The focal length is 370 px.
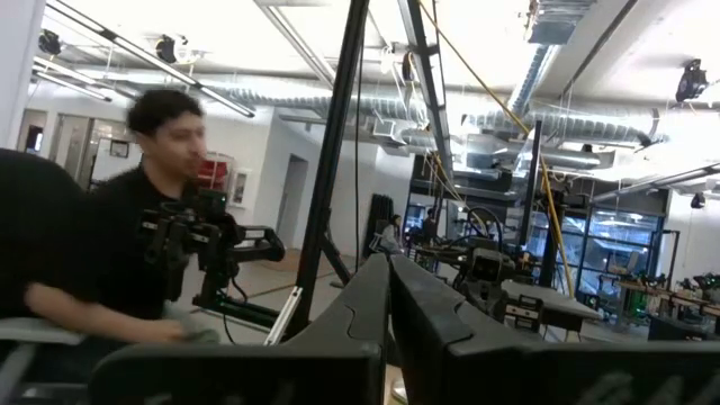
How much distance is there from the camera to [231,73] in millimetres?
4914

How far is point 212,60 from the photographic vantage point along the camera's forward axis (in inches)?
189.69

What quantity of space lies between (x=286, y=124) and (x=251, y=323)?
4.977m

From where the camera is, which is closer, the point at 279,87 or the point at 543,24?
the point at 543,24

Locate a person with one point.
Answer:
(107, 248)

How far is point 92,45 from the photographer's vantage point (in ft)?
15.844

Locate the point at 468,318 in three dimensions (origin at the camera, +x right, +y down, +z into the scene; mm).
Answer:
(20, 21, 67)

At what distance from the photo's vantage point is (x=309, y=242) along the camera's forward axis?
81.7 cm

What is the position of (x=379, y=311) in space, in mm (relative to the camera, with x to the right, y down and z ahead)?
(4, 20, 70)

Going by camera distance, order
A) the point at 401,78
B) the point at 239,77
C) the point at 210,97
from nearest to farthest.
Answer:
1. the point at 401,78
2. the point at 239,77
3. the point at 210,97

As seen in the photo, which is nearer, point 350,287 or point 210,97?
point 350,287

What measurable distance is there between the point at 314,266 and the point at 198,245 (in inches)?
10.81

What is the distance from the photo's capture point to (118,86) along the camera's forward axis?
208.48 inches

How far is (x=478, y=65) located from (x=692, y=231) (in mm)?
3547

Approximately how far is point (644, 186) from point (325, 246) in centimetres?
555.7

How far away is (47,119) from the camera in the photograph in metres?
5.374

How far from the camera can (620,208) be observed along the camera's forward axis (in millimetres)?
4843

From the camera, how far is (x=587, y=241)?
489.8 cm
